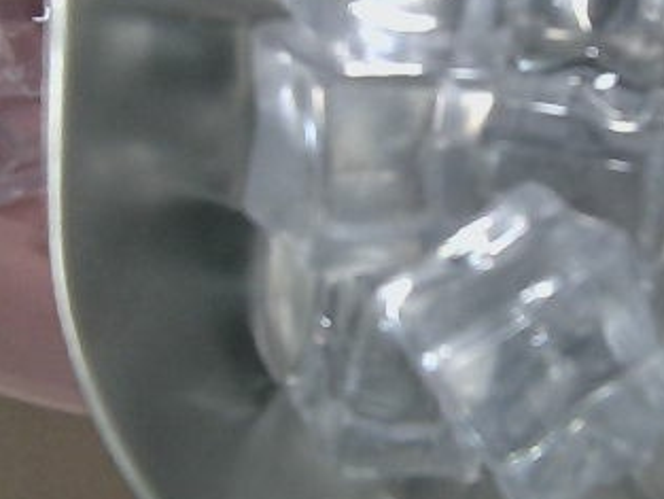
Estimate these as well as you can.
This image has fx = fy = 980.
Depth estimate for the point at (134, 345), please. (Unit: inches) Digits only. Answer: 4.2
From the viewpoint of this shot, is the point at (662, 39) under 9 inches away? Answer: yes
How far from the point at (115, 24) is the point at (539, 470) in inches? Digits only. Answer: 2.6
